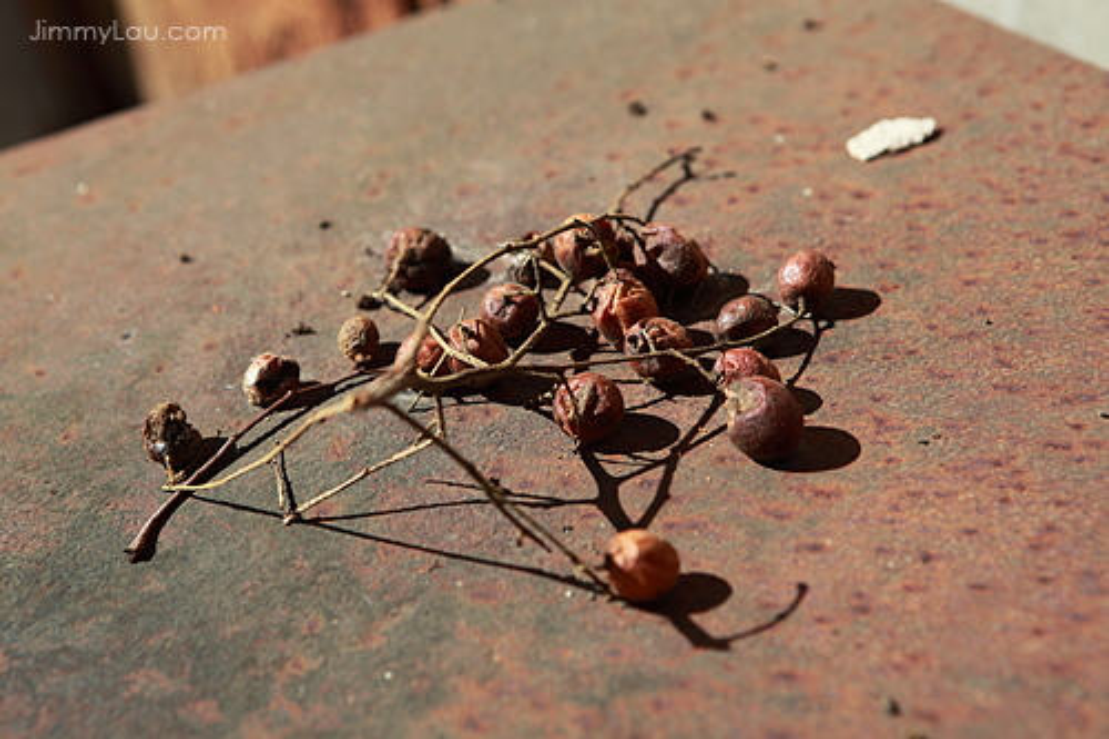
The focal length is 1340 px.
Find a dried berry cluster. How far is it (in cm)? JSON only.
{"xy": [580, 387], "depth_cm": 12.6}
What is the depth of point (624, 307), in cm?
13.5
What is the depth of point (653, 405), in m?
0.131
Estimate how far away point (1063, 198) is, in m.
0.147
